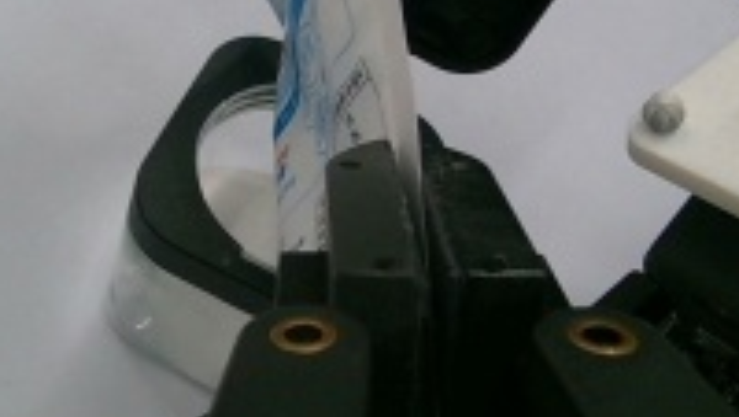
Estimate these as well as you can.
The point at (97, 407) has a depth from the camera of 0.238 meters.
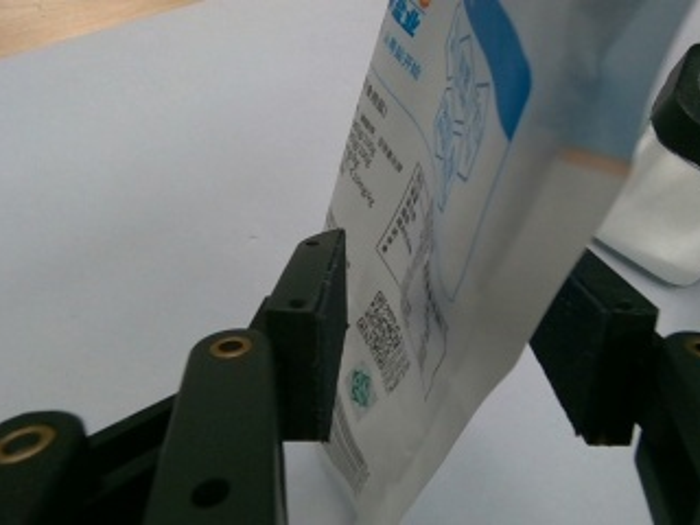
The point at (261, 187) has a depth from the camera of 0.229 meters.
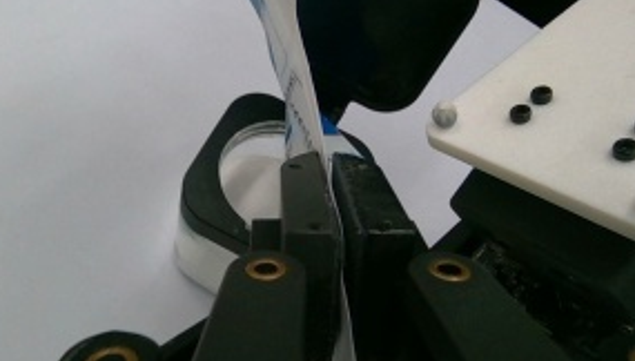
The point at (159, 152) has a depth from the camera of 0.285 meters.
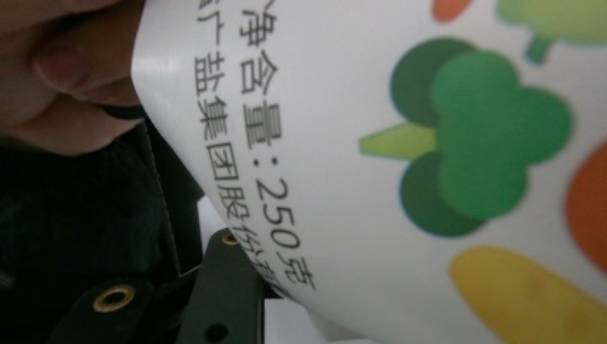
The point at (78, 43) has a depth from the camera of 0.079 meters.
